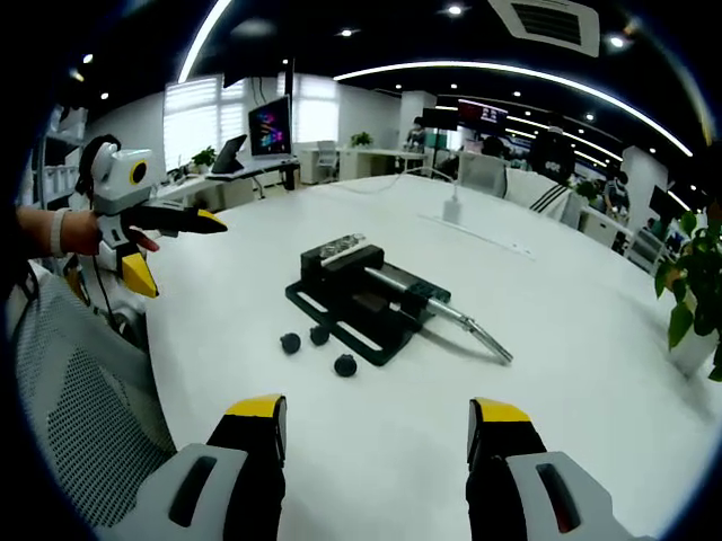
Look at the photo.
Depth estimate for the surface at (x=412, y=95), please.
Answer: From where the picture was taken, the surface at (x=412, y=95) is about 160.0 inches away.
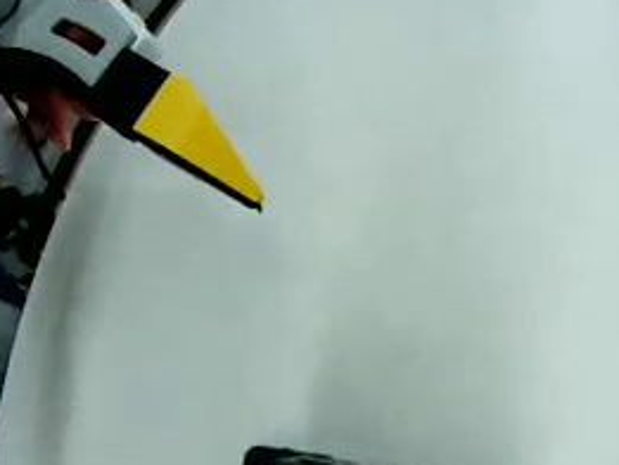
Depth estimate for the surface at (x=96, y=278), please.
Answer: From where the picture was taken, the surface at (x=96, y=278) is about 10.6 inches away.
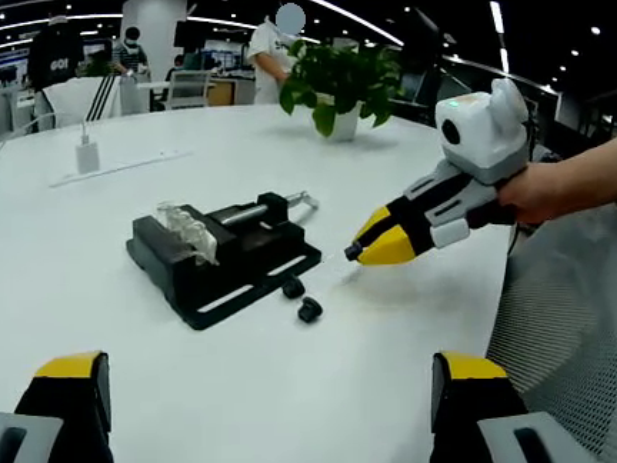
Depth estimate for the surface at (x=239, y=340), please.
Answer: From where the picture was taken, the surface at (x=239, y=340) is about 8.0 inches away.
